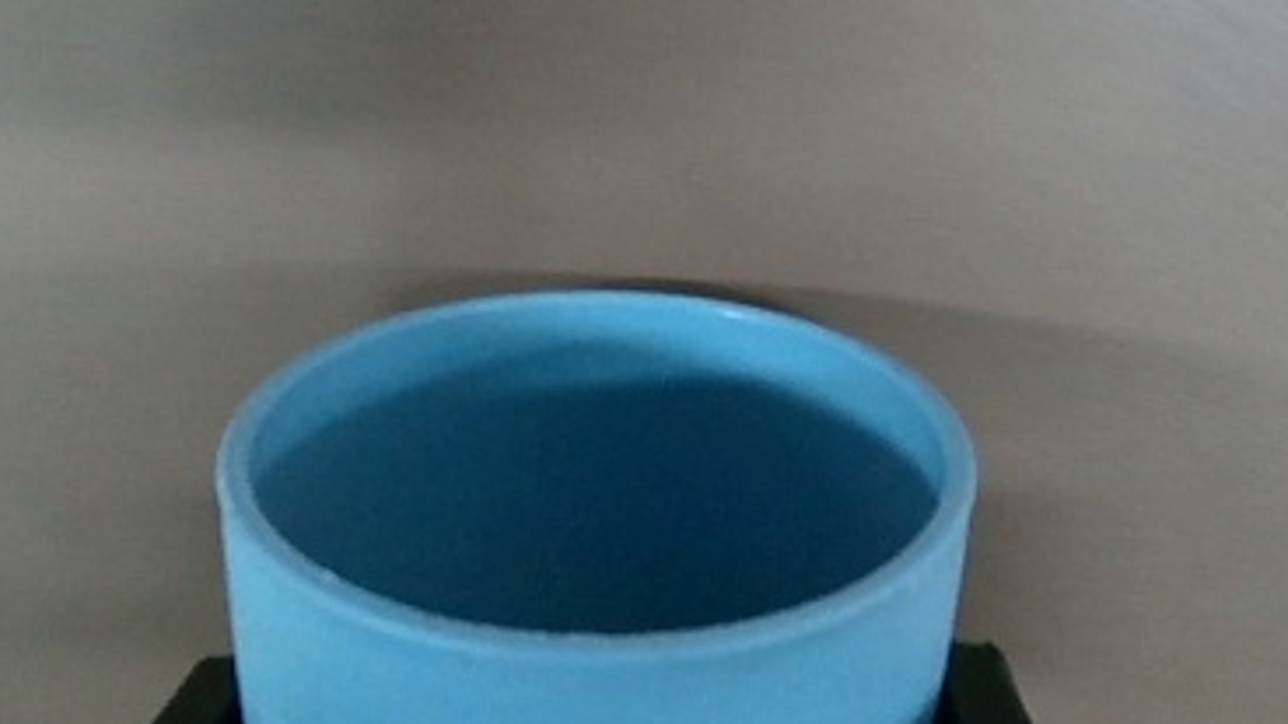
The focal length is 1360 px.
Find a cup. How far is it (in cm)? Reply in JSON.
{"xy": [593, 568], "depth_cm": 17.9}
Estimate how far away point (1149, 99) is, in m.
0.179
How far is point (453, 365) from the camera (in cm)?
16.6
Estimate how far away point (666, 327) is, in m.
0.170
